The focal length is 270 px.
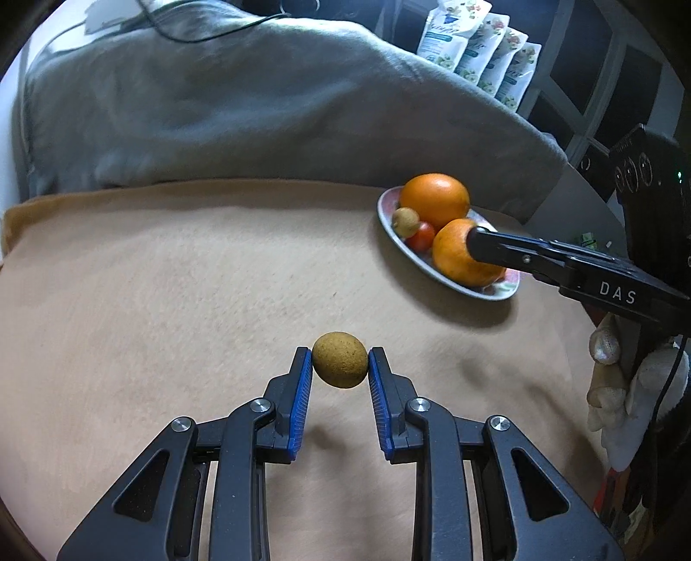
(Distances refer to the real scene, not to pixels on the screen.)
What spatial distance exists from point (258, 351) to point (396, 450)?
115 mm

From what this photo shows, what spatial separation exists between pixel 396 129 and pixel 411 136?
0.024 m

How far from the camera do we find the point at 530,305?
0.270 meters

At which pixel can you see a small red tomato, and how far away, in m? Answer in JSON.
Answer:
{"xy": [420, 236], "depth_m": 0.246}

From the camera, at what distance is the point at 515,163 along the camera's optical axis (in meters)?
0.317

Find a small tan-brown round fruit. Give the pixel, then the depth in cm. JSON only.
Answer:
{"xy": [340, 366], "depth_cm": 11.1}

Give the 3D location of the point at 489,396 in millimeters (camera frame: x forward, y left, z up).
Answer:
(173, -117, -87)

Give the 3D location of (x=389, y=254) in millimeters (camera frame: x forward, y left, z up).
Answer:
(254, -47, 31)

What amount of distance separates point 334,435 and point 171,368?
0.106 m

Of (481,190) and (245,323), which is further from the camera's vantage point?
(481,190)

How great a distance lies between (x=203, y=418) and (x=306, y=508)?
75 millimetres

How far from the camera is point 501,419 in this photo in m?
0.066

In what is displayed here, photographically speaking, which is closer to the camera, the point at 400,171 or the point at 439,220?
the point at 439,220

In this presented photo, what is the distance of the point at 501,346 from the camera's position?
0.694 ft

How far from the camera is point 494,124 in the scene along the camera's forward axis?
261 millimetres

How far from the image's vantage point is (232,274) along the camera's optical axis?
7.49 inches

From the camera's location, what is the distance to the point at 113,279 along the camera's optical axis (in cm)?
15.2

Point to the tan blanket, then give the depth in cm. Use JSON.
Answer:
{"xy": [172, 302], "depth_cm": 16.1}

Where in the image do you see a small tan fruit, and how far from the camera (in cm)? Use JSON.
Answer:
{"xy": [405, 221], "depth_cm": 22.8}

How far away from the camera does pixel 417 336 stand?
7.76 inches

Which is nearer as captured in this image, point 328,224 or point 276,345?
point 276,345
